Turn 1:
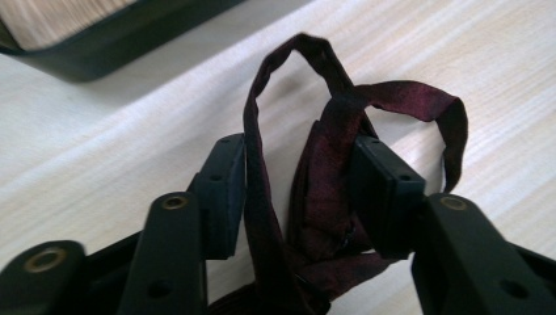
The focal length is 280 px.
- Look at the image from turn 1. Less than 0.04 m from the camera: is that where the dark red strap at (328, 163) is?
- Nope.
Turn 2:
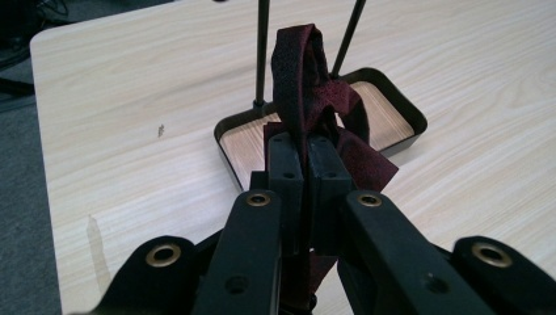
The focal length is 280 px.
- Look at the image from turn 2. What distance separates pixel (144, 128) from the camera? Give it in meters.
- 0.295 m.
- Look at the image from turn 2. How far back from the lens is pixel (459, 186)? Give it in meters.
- 0.281 m.
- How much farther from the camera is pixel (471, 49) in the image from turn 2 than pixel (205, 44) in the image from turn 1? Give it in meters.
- 0.275 m.
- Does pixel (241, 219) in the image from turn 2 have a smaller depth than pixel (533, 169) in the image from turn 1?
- Yep.
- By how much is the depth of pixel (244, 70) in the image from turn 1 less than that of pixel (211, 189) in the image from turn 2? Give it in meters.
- 0.145 m.
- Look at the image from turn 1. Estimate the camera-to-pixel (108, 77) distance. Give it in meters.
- 0.112 m.
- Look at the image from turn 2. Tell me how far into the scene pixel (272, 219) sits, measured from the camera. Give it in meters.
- 0.067 m.
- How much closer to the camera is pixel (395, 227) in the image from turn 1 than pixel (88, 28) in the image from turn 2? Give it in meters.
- 0.291 m.
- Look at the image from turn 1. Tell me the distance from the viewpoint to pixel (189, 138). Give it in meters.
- 0.116 m.
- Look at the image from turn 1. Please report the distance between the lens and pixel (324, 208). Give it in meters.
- 0.103 m.
